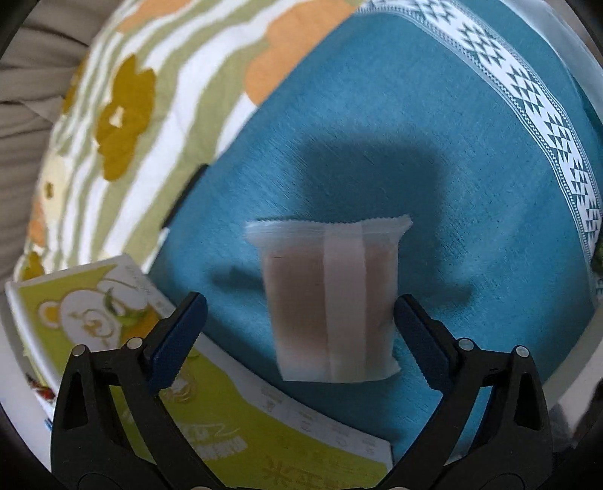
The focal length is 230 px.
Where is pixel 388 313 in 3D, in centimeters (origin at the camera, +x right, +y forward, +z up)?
(4.5, 11.0, -4.2)

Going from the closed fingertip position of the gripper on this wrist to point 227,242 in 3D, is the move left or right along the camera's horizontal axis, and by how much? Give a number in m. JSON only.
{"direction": "left", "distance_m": 0.049}

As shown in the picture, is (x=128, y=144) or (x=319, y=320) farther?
(x=128, y=144)

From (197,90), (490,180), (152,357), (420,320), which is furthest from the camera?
(197,90)

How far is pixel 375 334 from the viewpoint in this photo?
111mm

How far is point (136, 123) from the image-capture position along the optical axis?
337 millimetres

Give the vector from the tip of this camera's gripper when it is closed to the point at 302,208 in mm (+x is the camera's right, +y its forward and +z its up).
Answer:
(1, 5, 49)

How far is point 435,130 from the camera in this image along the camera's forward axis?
11.4cm

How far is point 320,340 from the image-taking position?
116mm

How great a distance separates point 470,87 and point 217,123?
0.315m

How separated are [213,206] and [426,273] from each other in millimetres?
144

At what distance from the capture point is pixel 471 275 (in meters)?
0.122

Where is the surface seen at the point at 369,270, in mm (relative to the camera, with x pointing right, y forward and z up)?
(32, 105, -18)

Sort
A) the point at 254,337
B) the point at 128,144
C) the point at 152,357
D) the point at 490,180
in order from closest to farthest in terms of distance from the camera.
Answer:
the point at 152,357, the point at 490,180, the point at 254,337, the point at 128,144

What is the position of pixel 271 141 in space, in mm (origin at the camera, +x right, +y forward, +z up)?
(-18, 136, 56)

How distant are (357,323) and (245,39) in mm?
412

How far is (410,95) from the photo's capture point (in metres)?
0.114

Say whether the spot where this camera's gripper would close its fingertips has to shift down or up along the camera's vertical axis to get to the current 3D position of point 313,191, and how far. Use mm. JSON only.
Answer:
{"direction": "up", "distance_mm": 58}

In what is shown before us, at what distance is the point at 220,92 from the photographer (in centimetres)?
28.1

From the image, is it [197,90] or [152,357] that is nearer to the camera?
[152,357]

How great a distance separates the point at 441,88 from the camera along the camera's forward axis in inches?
4.24

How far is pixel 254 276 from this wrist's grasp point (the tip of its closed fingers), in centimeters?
3.5

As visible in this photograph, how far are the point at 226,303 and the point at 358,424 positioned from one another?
0.538 ft

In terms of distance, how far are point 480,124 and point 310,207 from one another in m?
0.127

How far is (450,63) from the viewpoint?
0.102 meters

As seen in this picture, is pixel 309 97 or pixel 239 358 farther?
pixel 239 358

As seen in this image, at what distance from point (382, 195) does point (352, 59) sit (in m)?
0.092
